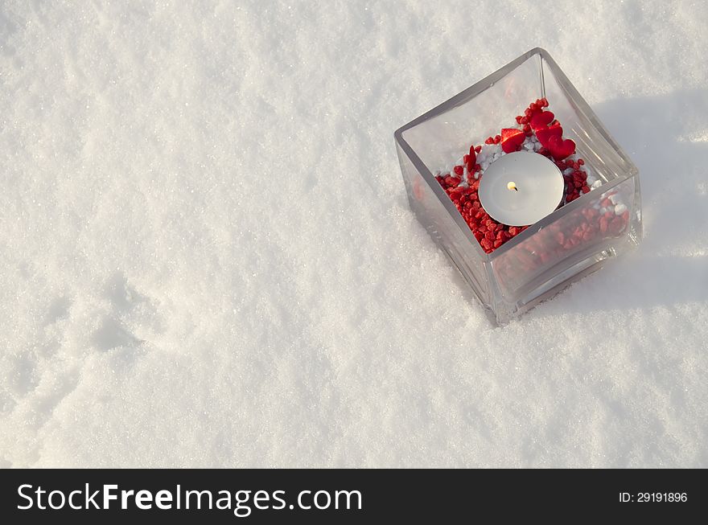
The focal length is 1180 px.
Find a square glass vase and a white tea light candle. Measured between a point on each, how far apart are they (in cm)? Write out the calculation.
Square glass vase: pixel (539, 241), depth ≈ 50.3 cm
White tea light candle: pixel (520, 188), depth ≈ 51.3 cm
Difference across the image ≈ 2.4 cm
Depth difference = 51.3 − 50.3 = 1.0 cm
Total distance = √(difference across the image² + depth difference²) = √(2.4² + 1.0²) = 2.6 cm
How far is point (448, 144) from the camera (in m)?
0.535
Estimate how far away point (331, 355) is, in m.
0.556
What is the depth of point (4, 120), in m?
0.597
